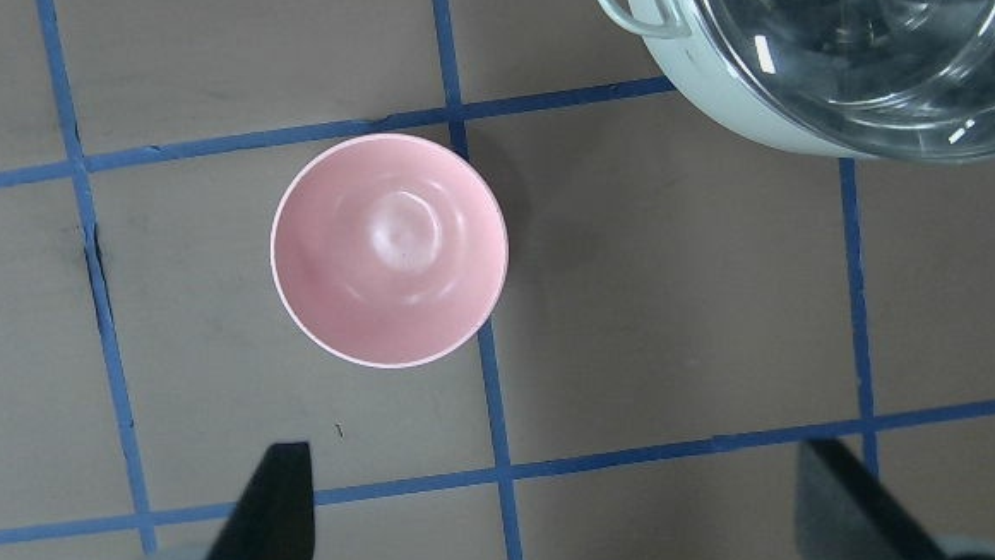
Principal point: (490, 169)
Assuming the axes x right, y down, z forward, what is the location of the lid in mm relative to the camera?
(214, -74, 434)
